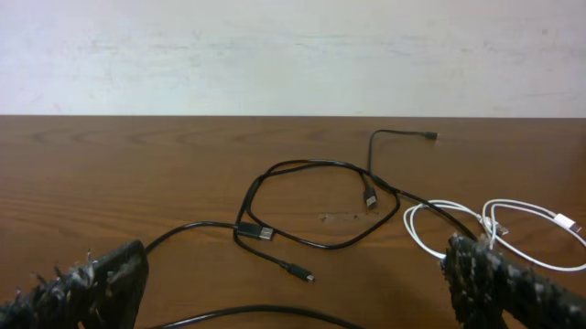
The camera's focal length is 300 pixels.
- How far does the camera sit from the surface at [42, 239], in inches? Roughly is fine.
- approx. 13in
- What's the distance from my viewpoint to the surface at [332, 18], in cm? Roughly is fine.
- approx. 52cm
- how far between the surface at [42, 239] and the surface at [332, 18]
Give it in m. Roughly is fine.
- approx. 0.53m
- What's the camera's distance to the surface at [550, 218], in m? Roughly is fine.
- approx. 0.34m
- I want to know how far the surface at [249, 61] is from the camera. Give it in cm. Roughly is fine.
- approx. 56cm
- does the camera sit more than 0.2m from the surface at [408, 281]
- yes
